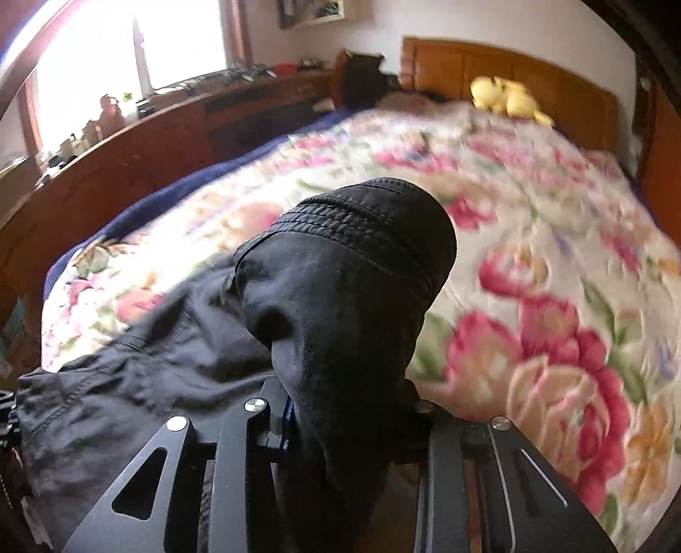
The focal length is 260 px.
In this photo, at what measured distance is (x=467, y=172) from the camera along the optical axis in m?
0.472

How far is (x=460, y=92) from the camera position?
3.790 ft

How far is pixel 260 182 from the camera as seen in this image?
492mm

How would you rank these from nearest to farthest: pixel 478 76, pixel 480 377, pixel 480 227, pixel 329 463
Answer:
pixel 329 463
pixel 480 377
pixel 480 227
pixel 478 76

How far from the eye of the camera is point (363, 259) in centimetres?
8.8

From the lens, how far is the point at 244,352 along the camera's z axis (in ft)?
0.674

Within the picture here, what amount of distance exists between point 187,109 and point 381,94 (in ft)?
3.415

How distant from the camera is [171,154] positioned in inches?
34.12

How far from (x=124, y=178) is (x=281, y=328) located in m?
1.121

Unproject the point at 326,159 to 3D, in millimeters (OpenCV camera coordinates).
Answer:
(-27, -278, 552)

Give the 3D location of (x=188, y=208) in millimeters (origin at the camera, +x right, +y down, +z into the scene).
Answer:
(-295, -148, 451)

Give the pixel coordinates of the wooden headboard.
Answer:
(510, 64)

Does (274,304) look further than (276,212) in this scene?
No

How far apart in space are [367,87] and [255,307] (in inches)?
55.90

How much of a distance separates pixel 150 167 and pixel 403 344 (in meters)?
1.177

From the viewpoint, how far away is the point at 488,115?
0.988 meters

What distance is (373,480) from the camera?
0.251 ft

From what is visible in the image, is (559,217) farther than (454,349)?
Yes

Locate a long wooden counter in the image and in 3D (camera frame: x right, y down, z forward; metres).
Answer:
[149,140], at (-0.767, -0.580, 0.754)
